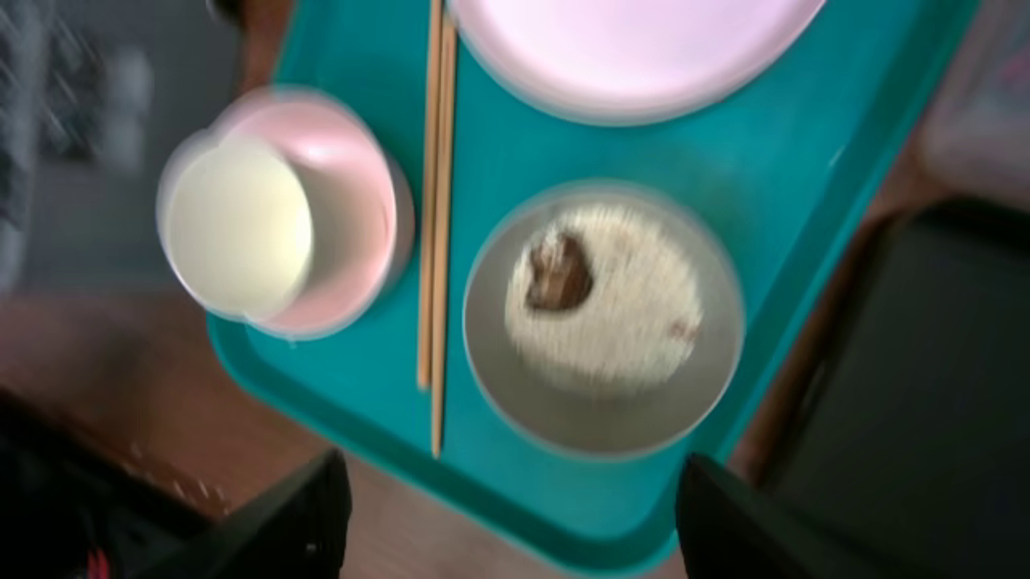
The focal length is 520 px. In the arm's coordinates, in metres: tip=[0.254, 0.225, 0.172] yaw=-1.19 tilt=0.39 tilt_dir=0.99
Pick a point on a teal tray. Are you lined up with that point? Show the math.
Teal tray: pixel (774, 161)
Spot straight below the gripper: (590, 321)
Offset right in the picture: about 0.082 m
Offset up in the picture: about 0.077 m
Picture right, in the arm's axes = (cos(yaw), sin(yaw)) = (cos(-1.19), sin(-1.19)) = (0.372, -0.928)
Picture up, in the arm's axes = (-sin(yaw), cos(yaw)) = (0.928, 0.372)
Move = offset right * picture right + offset up * picture up = 0.082 * (0.372, -0.928) + 0.077 * (0.928, 0.372) = (0.102, -0.047) m
New position = tip + move = (0.254, 0.225) + (0.102, -0.047) = (0.356, 0.178) m
Distance to move = sqrt(0.102^2 + (-0.047)^2) = 0.112 m
Lined up (within 0.02 m)? 0.112 >= 0.02, so no
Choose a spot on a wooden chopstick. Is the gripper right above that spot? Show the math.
Wooden chopstick: pixel (448, 39)
Spot straight below the gripper: (590, 321)
Offset right in the picture: about -0.077 m
Offset up in the picture: about 0.143 m
Picture right, in the arm's axes = (cos(yaw), sin(yaw)) = (cos(-1.19), sin(-1.19)) = (0.372, -0.928)
Picture up, in the arm's axes = (-sin(yaw), cos(yaw)) = (0.928, 0.372)
Move = offset right * picture right + offset up * picture up = -0.077 * (0.372, -0.928) + 0.143 * (0.928, 0.372) = (0.104, 0.125) m
New position = tip + move = (0.254, 0.225) + (0.104, 0.125) = (0.358, 0.350) m
Distance to move = sqrt(0.104^2 + 0.125^2) = 0.163 m
Lined up (within 0.02 m)? 0.163 >= 0.02, so no
